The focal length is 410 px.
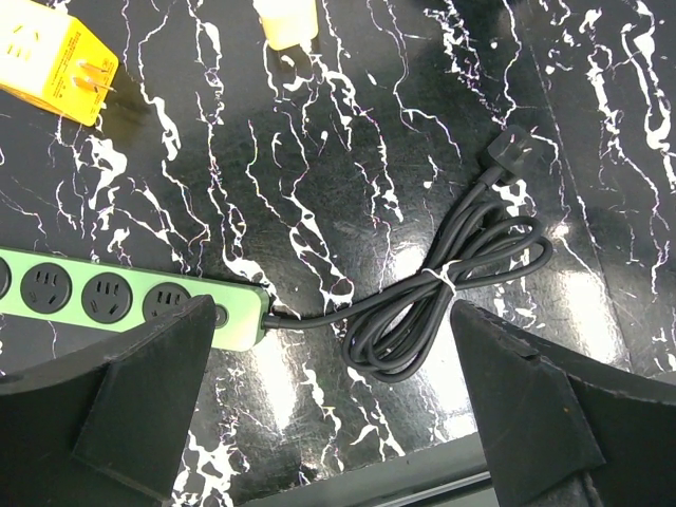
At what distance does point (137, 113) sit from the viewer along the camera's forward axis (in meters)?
0.329

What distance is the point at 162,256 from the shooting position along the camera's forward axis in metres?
0.324

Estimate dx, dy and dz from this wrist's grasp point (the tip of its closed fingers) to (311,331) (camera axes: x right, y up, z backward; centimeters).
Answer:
(-2.0, -3.8, -17.3)

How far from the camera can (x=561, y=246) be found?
0.323m

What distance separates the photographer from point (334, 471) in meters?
0.317

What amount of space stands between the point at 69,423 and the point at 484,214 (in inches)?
11.78

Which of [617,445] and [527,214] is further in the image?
[527,214]

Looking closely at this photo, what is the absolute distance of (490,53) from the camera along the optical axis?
32.9 centimetres

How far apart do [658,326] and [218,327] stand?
339 millimetres

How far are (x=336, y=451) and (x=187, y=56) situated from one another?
33.6 centimetres

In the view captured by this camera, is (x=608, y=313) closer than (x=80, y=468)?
No

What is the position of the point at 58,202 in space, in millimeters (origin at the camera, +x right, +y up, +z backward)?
(-225, 44, -326)

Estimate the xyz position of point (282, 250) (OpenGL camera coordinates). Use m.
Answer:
(-0.045, 0.005, -0.324)

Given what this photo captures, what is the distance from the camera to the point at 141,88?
32.9 cm

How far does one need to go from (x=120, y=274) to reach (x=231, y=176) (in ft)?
0.359

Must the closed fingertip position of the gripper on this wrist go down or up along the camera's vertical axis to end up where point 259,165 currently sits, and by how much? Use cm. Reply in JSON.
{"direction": "up", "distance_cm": 9.2}

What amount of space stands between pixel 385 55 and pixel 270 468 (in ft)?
1.112

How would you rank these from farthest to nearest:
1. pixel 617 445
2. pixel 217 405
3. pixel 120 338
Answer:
pixel 217 405, pixel 120 338, pixel 617 445

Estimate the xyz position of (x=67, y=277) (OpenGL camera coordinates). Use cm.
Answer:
(-19.6, -1.4, -29.4)

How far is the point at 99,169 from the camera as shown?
1.072ft

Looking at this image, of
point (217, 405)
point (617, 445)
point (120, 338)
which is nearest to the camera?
point (617, 445)

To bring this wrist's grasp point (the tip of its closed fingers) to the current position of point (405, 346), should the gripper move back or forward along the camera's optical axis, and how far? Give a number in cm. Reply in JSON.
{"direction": "forward", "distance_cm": 15.3}

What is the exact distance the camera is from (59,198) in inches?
12.84

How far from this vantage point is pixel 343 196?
12.81 inches

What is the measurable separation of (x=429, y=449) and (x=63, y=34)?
0.394 metres

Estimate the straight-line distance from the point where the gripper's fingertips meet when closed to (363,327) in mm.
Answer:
175
